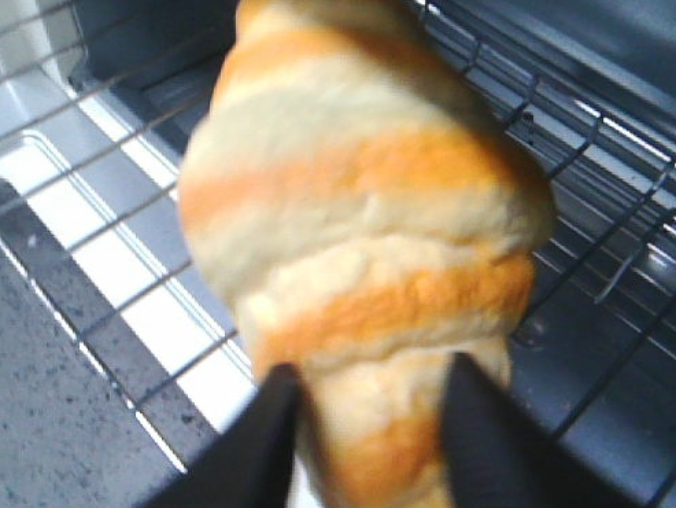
I need to know: is pixel 217,229 nearer the camera than pixel 36,500 is? Reply YES or NO.
YES
If I'm looking through this camera, how far away is pixel 213,66 (centimetres)?
Close to 28.1 centimetres.
For this image, determine the depth of pixel 594,486. In centimetres, please.
Approximately 7.4 centimetres.
At what distance from the camera does pixel 310,128 appear (centimetres)?
About 13.3 centimetres.
